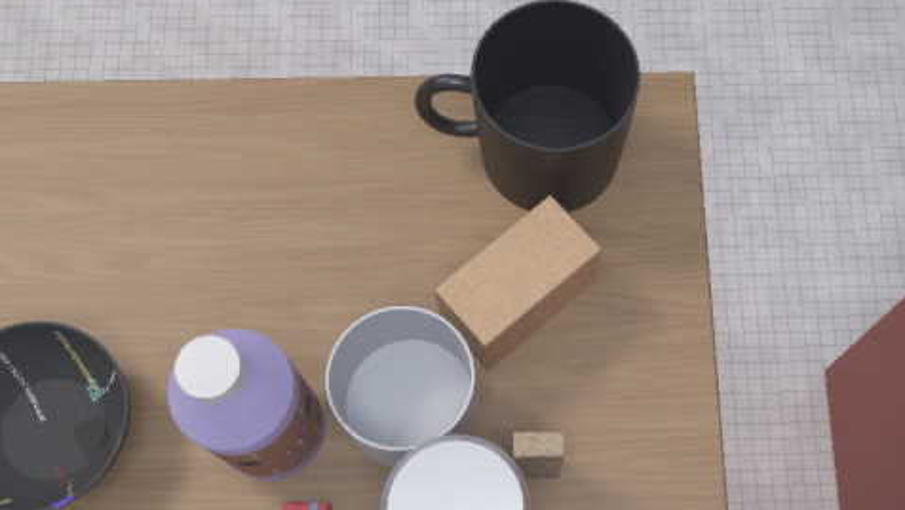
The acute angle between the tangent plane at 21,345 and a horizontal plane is 60 deg.
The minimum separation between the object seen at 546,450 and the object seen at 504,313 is 2.1 inches.
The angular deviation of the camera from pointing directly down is 20 deg.
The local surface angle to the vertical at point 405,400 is 90 deg.
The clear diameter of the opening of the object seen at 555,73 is 3.6 inches.
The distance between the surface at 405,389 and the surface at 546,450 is 4.7 inches.
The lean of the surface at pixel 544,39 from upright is 1 deg.
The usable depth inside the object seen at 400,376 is 2.4 inches.
